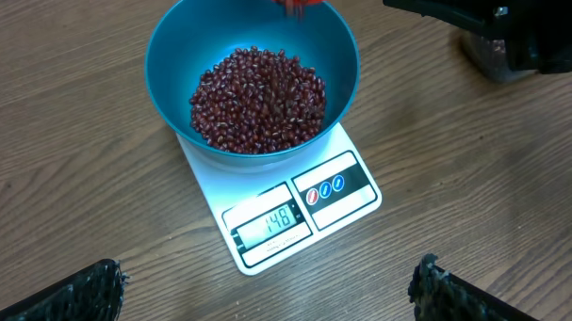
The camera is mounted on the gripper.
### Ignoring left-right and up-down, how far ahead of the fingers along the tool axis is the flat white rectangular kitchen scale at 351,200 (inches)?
about 7.1 inches

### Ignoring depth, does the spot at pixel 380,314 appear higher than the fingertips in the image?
no

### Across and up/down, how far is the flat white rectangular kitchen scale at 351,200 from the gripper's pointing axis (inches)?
right 3.0 inches, then down 3.3 inches

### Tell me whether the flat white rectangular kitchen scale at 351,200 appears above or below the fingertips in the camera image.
above

